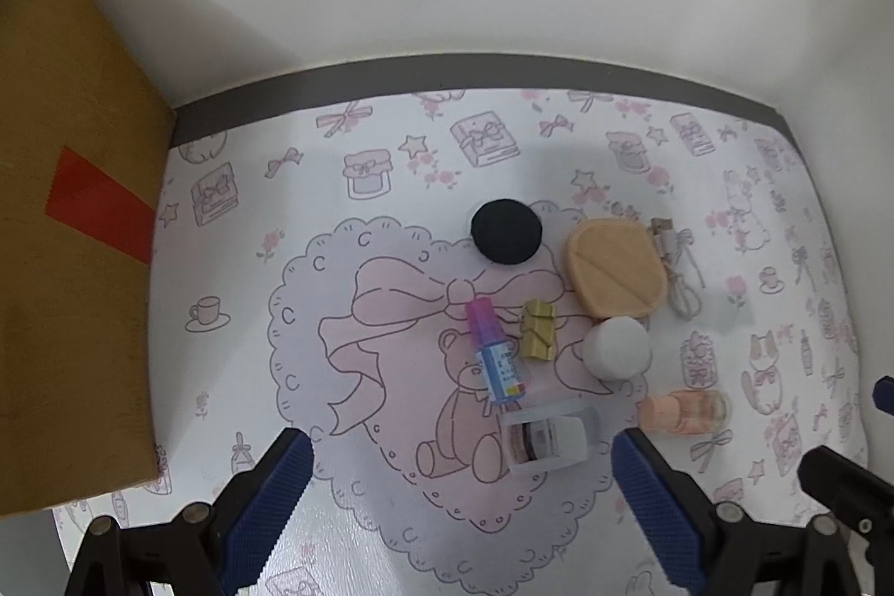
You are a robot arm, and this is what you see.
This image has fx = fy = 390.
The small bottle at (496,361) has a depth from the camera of 20 cm.
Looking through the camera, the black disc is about 22 cm away.
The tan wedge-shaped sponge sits 21 cm from the camera.
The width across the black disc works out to 4 cm.
